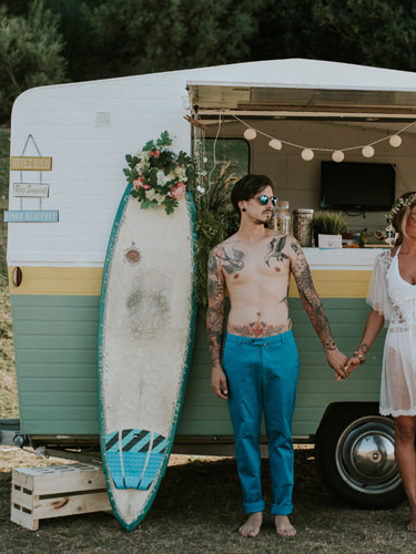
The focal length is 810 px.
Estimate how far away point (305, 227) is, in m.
5.406
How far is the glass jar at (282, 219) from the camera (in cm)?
514.5
